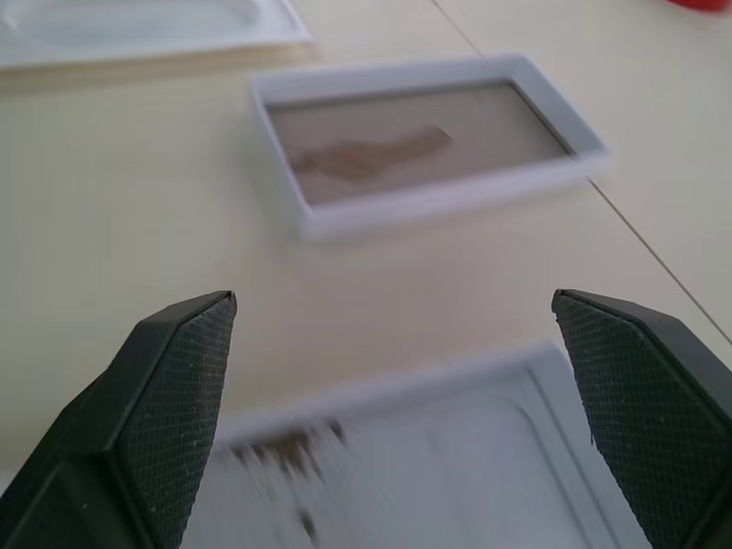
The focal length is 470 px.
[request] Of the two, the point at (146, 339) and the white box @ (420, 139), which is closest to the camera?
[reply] the point at (146, 339)
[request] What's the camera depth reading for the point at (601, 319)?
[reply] 83 mm
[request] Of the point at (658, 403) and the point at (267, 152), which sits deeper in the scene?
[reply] the point at (267, 152)
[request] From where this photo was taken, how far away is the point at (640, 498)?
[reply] 72 mm
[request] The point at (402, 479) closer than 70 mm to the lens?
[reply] no
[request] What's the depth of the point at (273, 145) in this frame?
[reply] 237 mm
